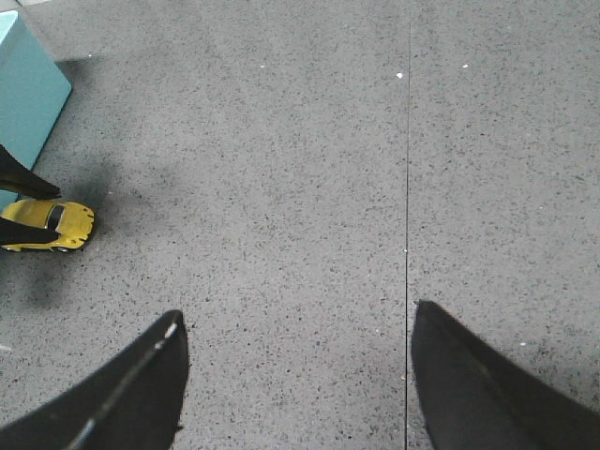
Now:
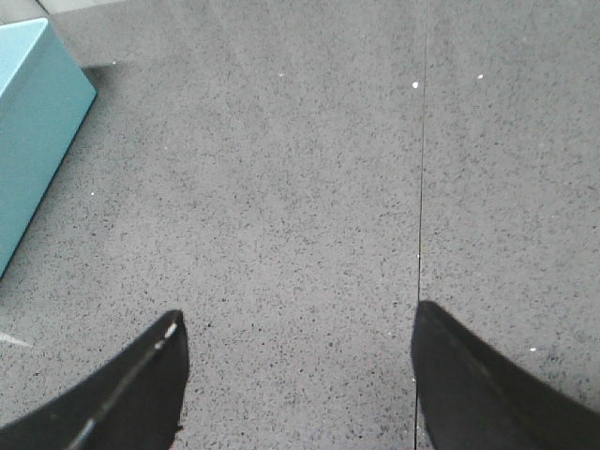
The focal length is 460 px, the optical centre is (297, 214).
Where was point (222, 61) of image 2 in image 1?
[202, 53]
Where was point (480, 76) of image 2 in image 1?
[465, 65]
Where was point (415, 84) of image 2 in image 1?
[400, 75]
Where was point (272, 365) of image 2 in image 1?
[258, 366]
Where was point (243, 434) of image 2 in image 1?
[230, 438]
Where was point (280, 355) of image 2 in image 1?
[267, 356]
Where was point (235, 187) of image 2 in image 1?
[218, 183]
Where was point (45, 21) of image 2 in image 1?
[15, 13]
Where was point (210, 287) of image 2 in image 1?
[193, 287]
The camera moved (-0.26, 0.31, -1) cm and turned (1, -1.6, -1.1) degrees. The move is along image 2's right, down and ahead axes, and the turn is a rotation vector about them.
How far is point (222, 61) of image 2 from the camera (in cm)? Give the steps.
Match in image 1: (202, 53)
Lens distortion: small
With the camera's turn undone = (202, 53) rotated by (-1, 1.6, 1.1) degrees = (219, 61)
Shift in x = 219 - 222 = -3 px, too small to triangulate
Depth by eye ≈ 56.1 cm
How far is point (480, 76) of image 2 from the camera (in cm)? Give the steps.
Match in image 1: (465, 65)
Lens distortion: small
With the camera's turn undone = (465, 65) rotated by (-1, 1.6, 1.1) degrees = (482, 76)
Shift in x = 482 - 480 = 2 px, too small to triangulate
Depth by eye ≈ 43.6 cm
